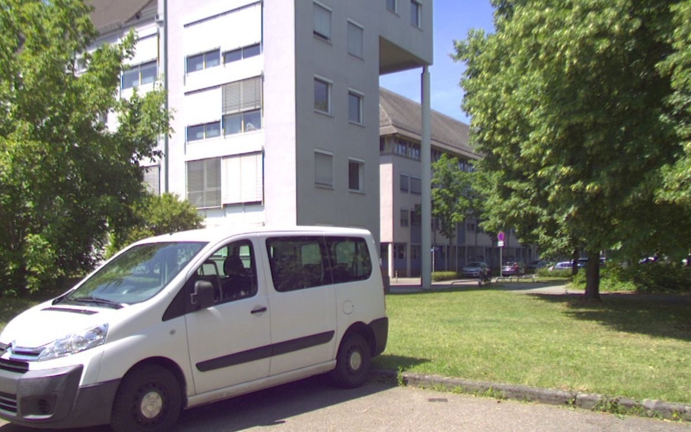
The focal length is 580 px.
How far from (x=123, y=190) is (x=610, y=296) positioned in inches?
738

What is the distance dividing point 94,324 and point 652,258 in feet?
33.0

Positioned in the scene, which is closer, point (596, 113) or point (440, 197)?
point (596, 113)

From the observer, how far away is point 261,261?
5.88m

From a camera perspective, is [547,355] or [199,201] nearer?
[547,355]

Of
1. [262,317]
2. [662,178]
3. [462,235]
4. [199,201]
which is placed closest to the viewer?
[262,317]

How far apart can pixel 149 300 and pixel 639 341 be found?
8949mm

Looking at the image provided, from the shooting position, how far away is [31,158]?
428 inches

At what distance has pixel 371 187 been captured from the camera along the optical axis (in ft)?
93.2

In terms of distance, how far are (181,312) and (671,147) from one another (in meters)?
9.23

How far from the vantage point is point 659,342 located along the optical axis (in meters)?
10.4

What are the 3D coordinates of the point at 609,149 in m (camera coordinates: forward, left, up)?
(11.06, -4.52, 1.10)

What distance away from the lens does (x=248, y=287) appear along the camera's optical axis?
5891 mm

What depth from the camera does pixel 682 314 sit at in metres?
16.3

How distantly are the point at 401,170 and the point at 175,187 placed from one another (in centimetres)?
2981

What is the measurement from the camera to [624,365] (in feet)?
25.9

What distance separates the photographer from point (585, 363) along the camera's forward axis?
7.99 metres

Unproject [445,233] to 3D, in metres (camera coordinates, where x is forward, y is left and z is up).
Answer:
(52.65, -8.51, -1.56)

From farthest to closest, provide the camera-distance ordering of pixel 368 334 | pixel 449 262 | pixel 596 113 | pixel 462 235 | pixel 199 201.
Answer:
pixel 462 235 > pixel 449 262 > pixel 199 201 > pixel 596 113 > pixel 368 334

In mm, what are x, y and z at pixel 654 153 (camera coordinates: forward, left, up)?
(10590, -5024, 974)

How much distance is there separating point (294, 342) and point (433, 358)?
2.90 metres

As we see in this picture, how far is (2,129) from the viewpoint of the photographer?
12.0m

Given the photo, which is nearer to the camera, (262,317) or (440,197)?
(262,317)
